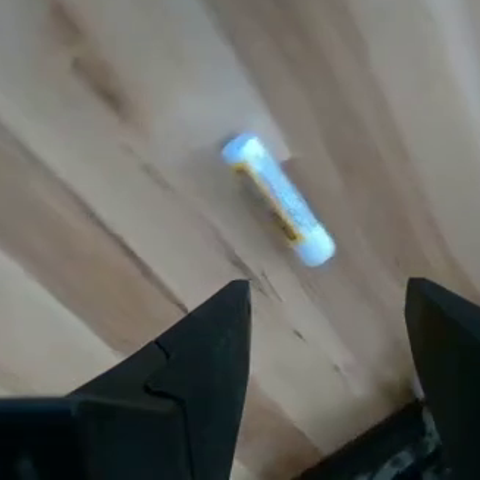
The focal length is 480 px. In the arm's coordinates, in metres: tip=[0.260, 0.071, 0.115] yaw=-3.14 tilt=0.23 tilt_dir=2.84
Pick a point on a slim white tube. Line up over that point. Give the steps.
Slim white tube: at (278, 200)
Going straight down, the gripper lands at: (257, 150)
Offset right in the image ≈ 0.009 m
Offset up in the image ≈ -0.023 m
Image right, in the arm's axes = (cos(yaw), sin(yaw)) = (cos(-3.14), sin(-3.14)) = (-1.000, -0.002)
Image up, in the arm's axes = (-sin(yaw), cos(yaw)) = (0.002, -1.000)
Move = offset right · image right + offset up · image up = 0.009 · (-1.000, -0.002) + (-0.023) · (0.002, -1.000) = (-0.009, 0.023) m
Goal = tip + move = (0.260, 0.071) + (-0.009, 0.023) = (0.251, 0.094) m
Length of the move = √((-0.009)² + 0.023²) = 0.025 m
Lined up already (within 0.02 m)? 0.025 ≥ 0.02, so no
